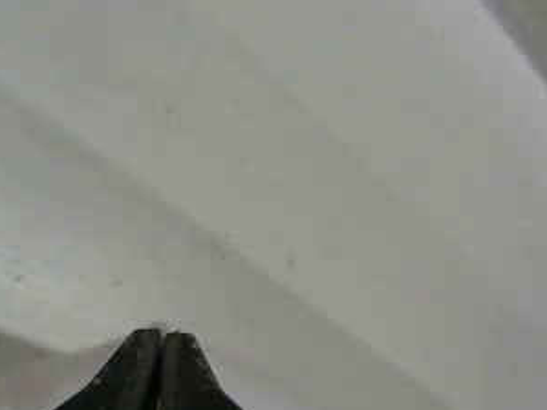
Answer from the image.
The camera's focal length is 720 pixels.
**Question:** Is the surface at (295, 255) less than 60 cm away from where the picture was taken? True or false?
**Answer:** True

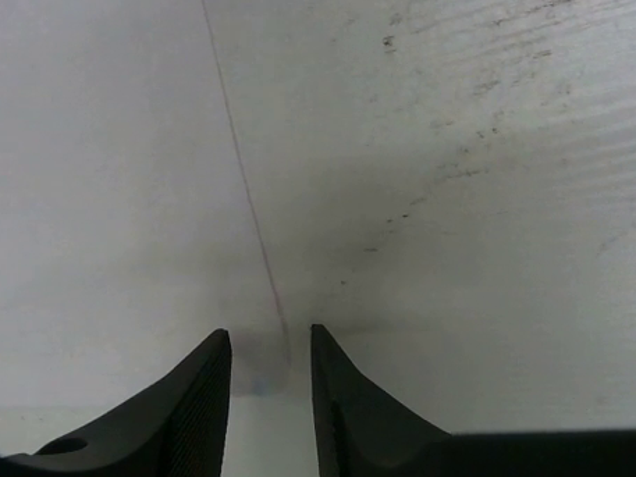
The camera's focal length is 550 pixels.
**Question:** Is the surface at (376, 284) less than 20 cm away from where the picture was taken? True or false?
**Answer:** True

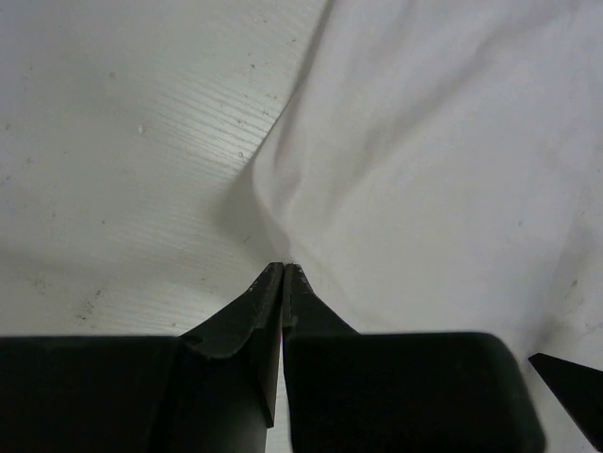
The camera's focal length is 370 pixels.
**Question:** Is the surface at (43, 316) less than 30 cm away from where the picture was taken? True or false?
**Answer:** True

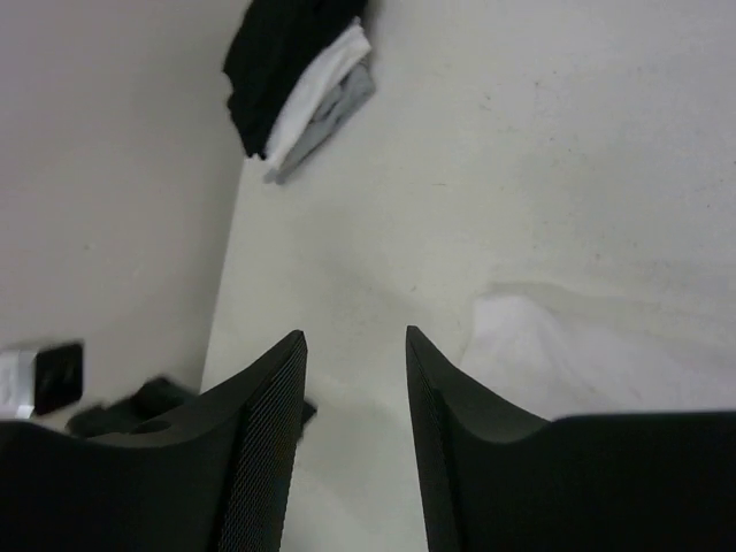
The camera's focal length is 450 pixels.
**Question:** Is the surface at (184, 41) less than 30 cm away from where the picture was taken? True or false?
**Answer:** False

